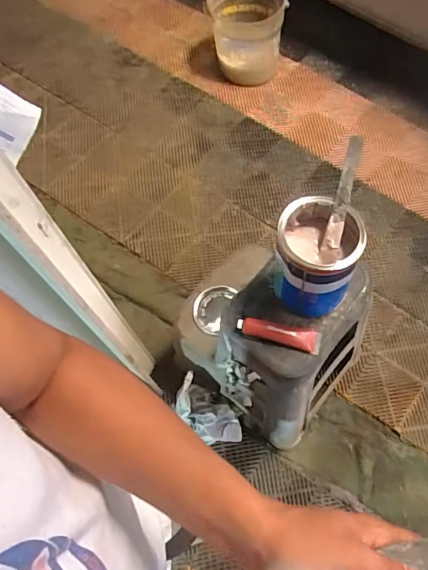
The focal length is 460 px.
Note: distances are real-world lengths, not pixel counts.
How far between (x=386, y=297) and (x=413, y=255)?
22.3cm

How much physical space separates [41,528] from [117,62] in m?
2.180

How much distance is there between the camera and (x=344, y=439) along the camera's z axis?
1393 millimetres

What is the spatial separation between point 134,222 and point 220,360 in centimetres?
87.7

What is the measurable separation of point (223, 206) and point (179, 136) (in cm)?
38.1

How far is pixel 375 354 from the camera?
1511 millimetres

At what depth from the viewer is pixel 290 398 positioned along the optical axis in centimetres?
99.7

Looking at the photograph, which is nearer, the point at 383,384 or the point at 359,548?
the point at 359,548

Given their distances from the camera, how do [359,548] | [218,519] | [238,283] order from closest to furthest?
1. [359,548]
2. [218,519]
3. [238,283]

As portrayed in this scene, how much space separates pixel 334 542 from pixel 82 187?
5.864ft

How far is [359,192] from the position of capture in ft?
5.842

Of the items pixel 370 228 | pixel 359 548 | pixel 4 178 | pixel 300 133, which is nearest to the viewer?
pixel 359 548

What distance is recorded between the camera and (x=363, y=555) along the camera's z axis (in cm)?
29.7

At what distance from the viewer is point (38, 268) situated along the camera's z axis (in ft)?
2.555

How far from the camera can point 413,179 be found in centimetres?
192.4

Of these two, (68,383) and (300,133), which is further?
(300,133)

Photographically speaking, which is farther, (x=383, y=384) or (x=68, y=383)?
(x=383, y=384)

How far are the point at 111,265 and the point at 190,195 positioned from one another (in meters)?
0.407

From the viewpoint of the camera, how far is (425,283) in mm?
1645

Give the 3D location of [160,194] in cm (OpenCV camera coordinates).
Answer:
(-18.8, -33.7, 186.0)

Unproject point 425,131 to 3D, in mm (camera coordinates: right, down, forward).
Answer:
(900, -641, 1900)

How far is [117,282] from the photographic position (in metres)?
1.721

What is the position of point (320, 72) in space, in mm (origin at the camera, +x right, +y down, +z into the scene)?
(475, -899, 2025)
